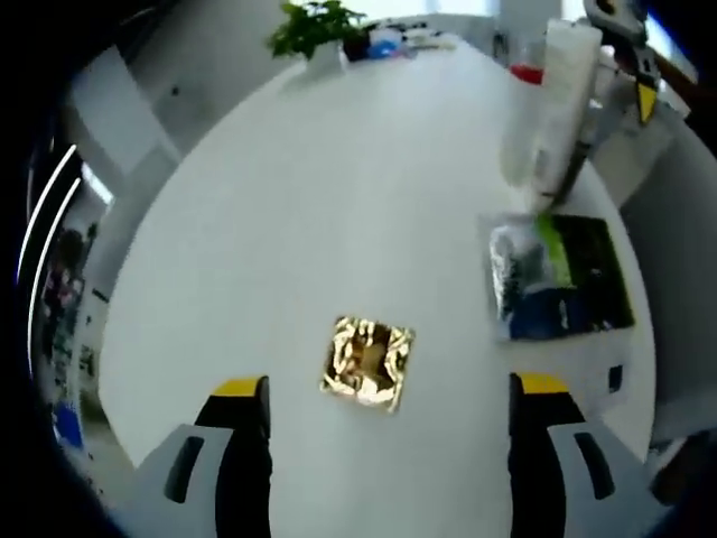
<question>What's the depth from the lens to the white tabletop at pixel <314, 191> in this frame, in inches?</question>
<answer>10.5 in</answer>
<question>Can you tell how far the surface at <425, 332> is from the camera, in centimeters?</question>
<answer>17.0 cm</answer>
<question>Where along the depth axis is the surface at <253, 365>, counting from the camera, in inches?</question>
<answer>7.2 in</answer>
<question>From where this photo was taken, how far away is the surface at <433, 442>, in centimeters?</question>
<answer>13.3 cm</answer>
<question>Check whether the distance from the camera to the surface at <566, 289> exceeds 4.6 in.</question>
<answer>Yes</answer>
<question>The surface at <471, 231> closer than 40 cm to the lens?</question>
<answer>Yes</answer>
